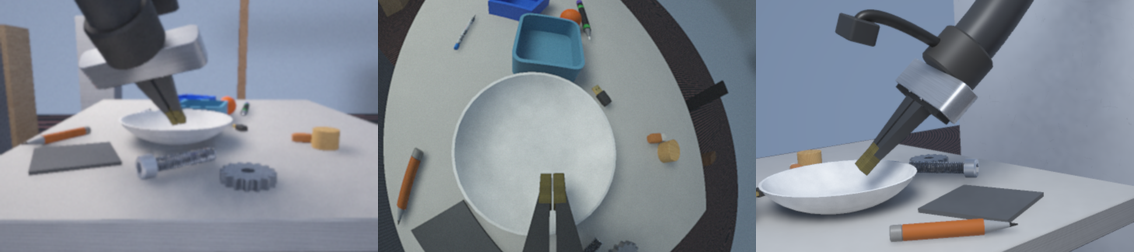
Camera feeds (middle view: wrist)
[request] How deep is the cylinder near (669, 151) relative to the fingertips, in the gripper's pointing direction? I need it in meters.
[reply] That'd be 0.049 meters.
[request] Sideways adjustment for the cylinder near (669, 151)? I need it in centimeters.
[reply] 18.1 centimeters right, more or less.
